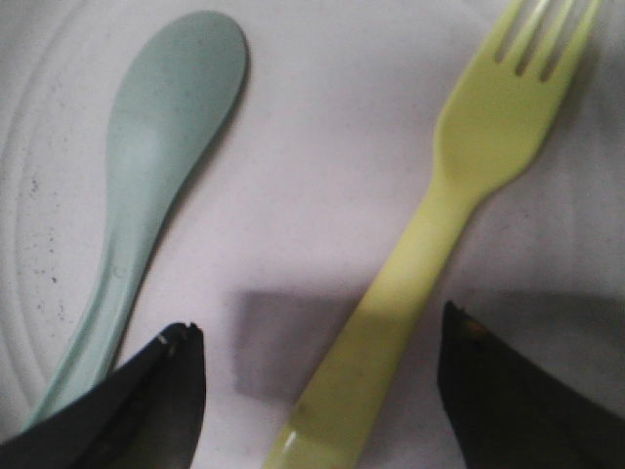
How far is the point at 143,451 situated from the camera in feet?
0.272

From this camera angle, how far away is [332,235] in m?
0.141

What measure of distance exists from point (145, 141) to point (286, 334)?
0.070m

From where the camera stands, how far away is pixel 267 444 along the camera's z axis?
0.471 ft

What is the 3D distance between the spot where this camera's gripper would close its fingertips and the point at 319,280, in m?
0.029

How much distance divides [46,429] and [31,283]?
0.356ft

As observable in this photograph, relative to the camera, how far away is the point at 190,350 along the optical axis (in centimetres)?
10.7

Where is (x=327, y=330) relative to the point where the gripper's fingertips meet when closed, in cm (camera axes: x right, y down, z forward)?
(0.2, -0.1, 2.3)

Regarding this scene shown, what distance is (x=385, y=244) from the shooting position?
13.8 cm

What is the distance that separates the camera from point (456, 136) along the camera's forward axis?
0.413ft

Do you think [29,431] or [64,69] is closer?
[29,431]

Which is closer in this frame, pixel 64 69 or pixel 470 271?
pixel 470 271

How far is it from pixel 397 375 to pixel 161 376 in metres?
0.068

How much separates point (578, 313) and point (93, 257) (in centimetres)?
14.3

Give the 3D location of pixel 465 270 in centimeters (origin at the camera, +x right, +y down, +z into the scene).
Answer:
(4.3, 1.3, 13.2)

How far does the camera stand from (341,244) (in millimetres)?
140

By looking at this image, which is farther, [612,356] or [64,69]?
[64,69]

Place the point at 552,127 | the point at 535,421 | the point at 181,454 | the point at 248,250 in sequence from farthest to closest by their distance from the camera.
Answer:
the point at 248,250 > the point at 552,127 > the point at 181,454 > the point at 535,421

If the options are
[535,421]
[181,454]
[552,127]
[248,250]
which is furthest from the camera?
[248,250]

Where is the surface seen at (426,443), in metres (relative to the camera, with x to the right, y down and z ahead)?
(0.031, 0.059, 0.129)

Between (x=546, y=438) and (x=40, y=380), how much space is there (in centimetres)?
15.0

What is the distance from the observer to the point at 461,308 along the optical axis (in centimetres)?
13.0

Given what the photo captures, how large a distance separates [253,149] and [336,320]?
5.7cm

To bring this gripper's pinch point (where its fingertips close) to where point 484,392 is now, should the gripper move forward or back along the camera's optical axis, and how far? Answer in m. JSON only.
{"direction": "back", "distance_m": 0.027}

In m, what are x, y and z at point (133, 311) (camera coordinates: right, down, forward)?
(-0.056, 0.028, 0.154)

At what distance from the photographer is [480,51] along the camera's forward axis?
0.126 m

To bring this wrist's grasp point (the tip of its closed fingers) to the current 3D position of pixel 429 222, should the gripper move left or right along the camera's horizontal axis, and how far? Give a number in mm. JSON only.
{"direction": "right", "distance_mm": 29}
